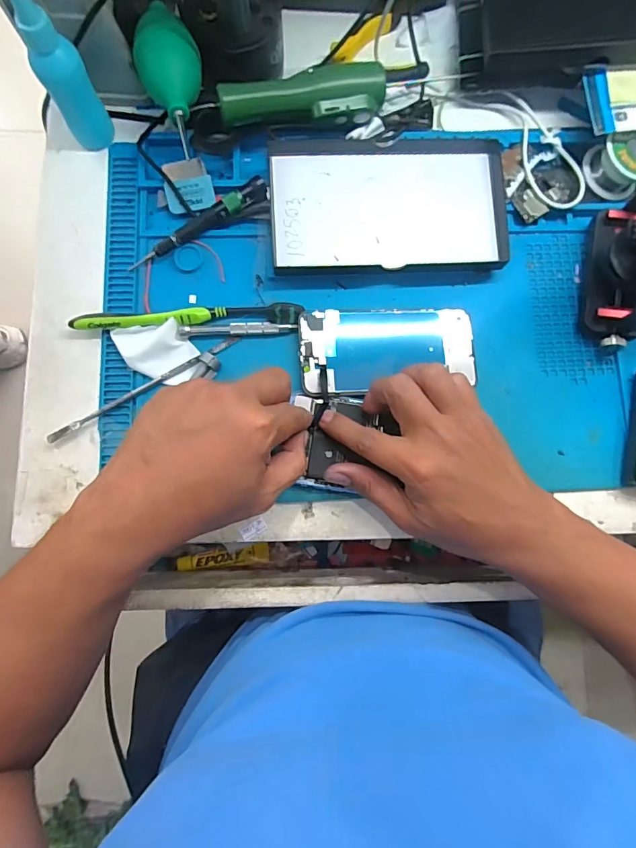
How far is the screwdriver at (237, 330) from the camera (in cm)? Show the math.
Edges: (178, 330), (297, 328)
Physical size across the view ≈ 9.7 cm
Apparent size = √((297 - 178)² + (330 - 328)²) = 119 px
Focal length ≈ 430 px
Distance = focal length × physical size / apparent size = 430 × 9.7 / 119 = 35.1 cm
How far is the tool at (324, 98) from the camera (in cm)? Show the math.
Edges: (217, 89), (427, 74)
Physical size across the view ≈ 17.0 cm
Apparent size = √((427 - 217)² + (89 - 74)²) = 211 px
Distance = focal length × physical size / apparent size = 430 × 17.0 / 211 = 34.6 cm
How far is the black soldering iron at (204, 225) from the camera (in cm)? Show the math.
Edges: (130, 270), (266, 184)
Physical size across the view ≈ 13.3 cm
Apparent size = √((266 - 130)² + (270 - 184)²) = 161 px
Distance = focal length × physical size / apparent size = 430 × 13.3 / 161 = 35.5 cm
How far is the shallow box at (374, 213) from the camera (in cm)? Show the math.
Edges: (270, 209), (506, 206)
Physical size across the view ≈ 20.0 cm
Apparent size = √((506 - 270)² + (209 - 206)²) = 236 px
Distance = focal length × physical size / apparent size = 430 × 20.0 / 236 = 36.4 cm
